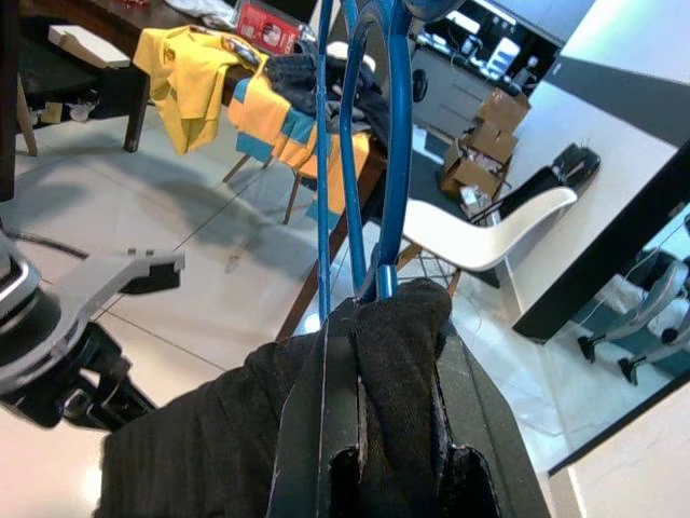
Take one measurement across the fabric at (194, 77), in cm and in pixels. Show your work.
Real size ≈ 21.9 cm
Edges: (152, 97), (239, 56)
Size in pixels = √((239 - 152)² + (97 - 56)²) = 96 px
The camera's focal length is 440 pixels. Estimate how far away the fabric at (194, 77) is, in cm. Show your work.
Depth = focal length · real size / size in pixels = 440 · 21.9 / 96 = 100.4 cm
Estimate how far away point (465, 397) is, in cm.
7.2
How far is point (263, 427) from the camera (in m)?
0.125
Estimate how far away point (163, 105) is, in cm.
101.1
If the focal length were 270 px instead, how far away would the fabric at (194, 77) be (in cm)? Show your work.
Depth = focal length · real size / size in pixels = 270 · 21.9 / 96 = 61.6 cm
